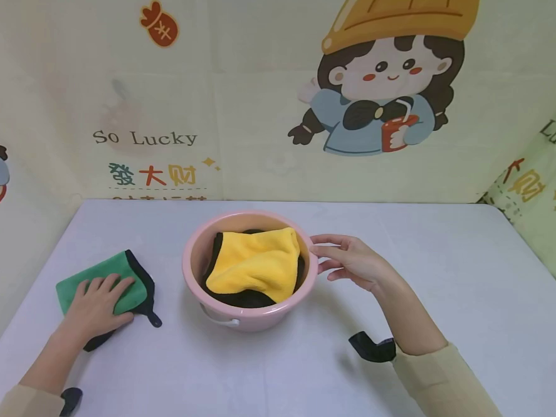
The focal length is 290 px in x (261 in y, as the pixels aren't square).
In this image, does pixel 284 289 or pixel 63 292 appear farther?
pixel 63 292

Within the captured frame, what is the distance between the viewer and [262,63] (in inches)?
18.31

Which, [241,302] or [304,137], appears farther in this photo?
[304,137]

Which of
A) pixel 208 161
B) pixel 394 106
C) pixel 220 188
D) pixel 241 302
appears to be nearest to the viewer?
pixel 241 302

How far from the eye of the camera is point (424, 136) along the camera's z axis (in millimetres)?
603

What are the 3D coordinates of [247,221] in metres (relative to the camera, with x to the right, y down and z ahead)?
(-0.051, 0.025, 0.482)

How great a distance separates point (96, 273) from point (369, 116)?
1.983 feet

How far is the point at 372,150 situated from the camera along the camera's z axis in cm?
61.5

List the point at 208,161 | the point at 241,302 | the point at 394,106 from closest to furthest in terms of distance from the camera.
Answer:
the point at 241,302 < the point at 394,106 < the point at 208,161

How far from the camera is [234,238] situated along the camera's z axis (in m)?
0.476

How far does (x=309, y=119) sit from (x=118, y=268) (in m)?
0.481

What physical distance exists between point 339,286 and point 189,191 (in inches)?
15.85

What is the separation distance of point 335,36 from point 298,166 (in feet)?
0.888

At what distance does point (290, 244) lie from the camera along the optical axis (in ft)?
1.444

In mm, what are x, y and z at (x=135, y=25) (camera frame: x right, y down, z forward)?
(-209, -301, 403)

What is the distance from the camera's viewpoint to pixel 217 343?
47.2 centimetres

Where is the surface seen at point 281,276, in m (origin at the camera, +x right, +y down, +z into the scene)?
(0.004, 0.109, 0.423)

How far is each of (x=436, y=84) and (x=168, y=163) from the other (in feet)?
1.710

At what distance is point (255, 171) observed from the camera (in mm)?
638

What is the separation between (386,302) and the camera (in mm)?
393

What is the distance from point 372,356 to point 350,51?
0.491m

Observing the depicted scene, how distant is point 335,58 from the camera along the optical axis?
1.551ft

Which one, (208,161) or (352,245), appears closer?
(352,245)
